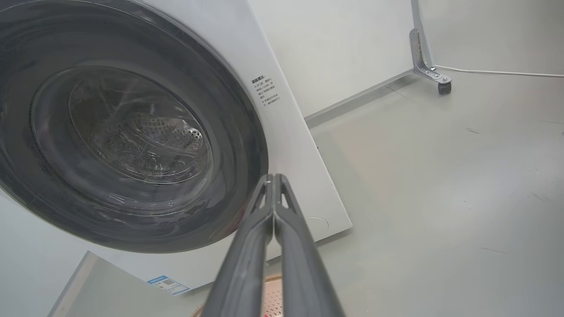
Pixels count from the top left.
Say the depth of the point at (x=148, y=193). Report lengths in cm.
Answer:
44.4 centimeters.
What's the z-distance of the point at (x=78, y=152) from the camera in cm?
Answer:
38.2 centimeters.
Could you check which is nearer to the camera, the point at (x=228, y=188) or the point at (x=369, y=228)?
Answer:
The point at (x=228, y=188).
Can you tell if the point at (x=189, y=252) is more than 80 centimeters away from the camera? True or false?
Answer:
False.
What's the distance from my viewpoint to the point at (x=341, y=229) in cm?
Answer:
55.2 centimeters.
